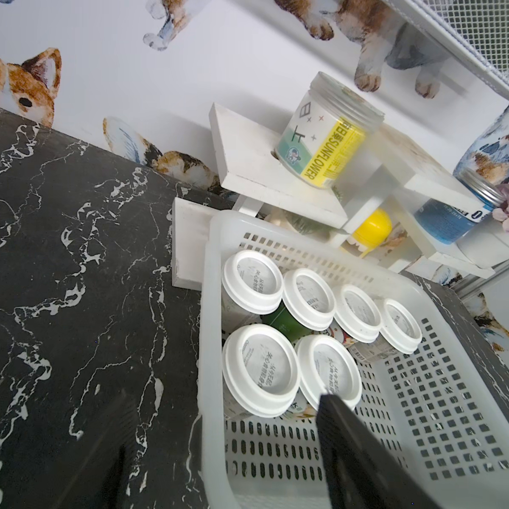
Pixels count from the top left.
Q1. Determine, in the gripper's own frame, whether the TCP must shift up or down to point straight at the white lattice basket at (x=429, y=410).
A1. down

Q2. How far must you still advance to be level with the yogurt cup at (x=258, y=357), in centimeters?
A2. 11.6 centimeters

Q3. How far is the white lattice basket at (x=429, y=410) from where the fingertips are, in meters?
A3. 0.383 meters

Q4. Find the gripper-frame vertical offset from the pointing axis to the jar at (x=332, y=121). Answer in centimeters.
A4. up: 6.6 centimeters

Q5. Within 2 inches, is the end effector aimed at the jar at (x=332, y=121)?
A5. no

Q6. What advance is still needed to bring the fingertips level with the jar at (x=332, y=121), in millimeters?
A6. 242 millimeters

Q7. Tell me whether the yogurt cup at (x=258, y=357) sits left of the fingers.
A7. no

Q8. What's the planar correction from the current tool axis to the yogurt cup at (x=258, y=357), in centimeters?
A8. right: 2.5 centimeters and down: 10.0 centimeters

